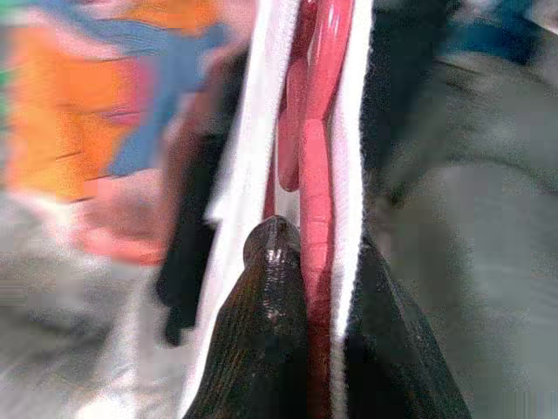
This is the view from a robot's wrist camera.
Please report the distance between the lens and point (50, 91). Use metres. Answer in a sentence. From where the picture was taken, point (50, 91) is about 0.329 metres away.
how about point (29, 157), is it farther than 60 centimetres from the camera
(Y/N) N
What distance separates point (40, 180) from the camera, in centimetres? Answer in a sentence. The depth of point (40, 180) is 36.5 centimetres.
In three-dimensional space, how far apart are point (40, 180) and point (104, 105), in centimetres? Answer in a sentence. Taking depth into account, point (40, 180) and point (104, 105) are 10.2 centimetres apart.
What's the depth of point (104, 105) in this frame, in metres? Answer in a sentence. Looking through the camera, point (104, 105) is about 0.373 metres away.
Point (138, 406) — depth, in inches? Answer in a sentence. The z-distance from the camera to point (138, 406) is 27.0 inches.
